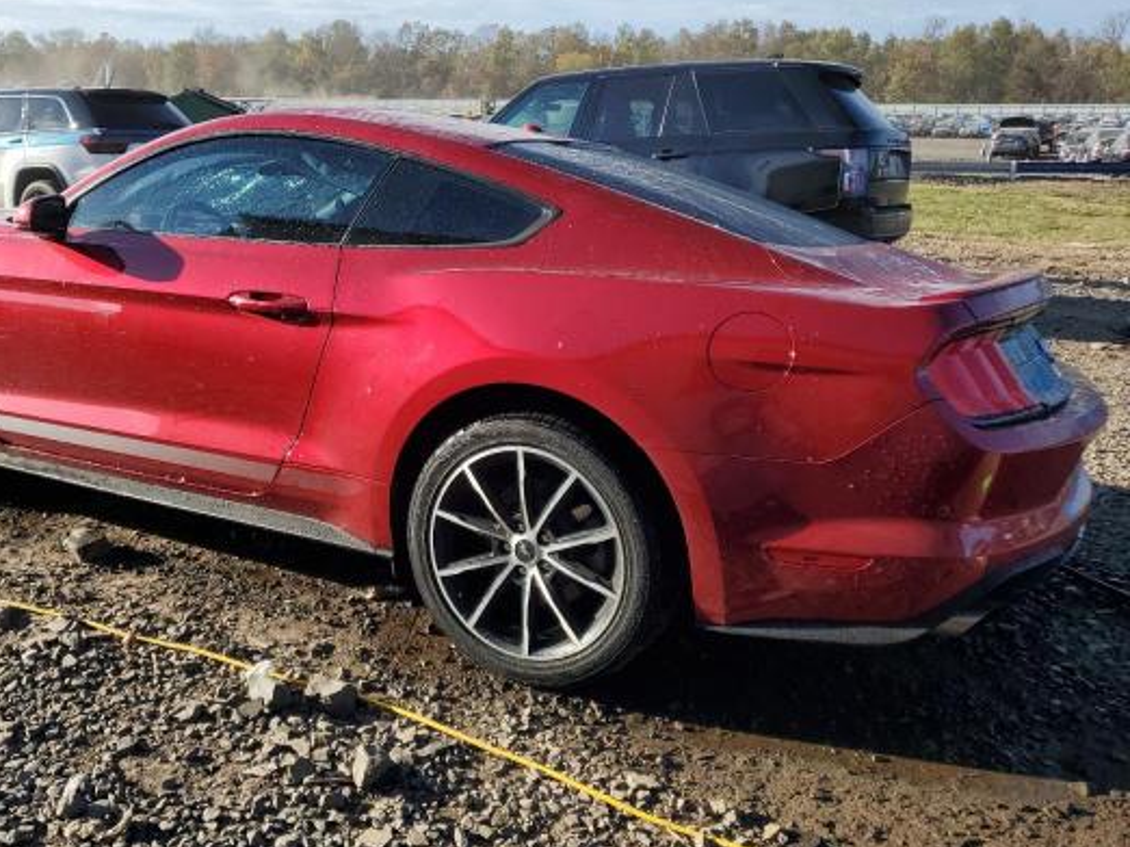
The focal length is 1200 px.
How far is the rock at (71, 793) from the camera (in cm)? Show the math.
Edges: (83, 772), (64, 818)
Actual size ≈ 10.8 cm
Size in the image = √((83 - 64)² + (818 - 772)²) = 50 px
Depth = focal length × actual size / size in the image = 1200 × 10.8 / 50 = 259.2 cm
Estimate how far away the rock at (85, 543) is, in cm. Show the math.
Edges: (62, 544), (113, 544)
Actual size ≈ 17.1 cm
Size in the image = 113 - 62 = 51 px
Depth = focal length × actual size / size in the image = 1200 × 17.1 / 51 = 402.4 cm
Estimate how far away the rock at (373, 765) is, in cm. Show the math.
Edges: (369, 744), (369, 792)
Actual size ≈ 10.9 cm
Size in the image = 792 - 744 = 48 px
Depth = focal length × actual size / size in the image = 1200 × 10.9 / 48 = 272.5 cm
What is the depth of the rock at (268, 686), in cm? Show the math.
Edges: (246, 691), (298, 691)
Actual size ≈ 13.6 cm
Size in the image = 298 - 246 = 52 px
Depth = focal length × actual size / size in the image = 1200 × 13.6 / 52 = 313.8 cm
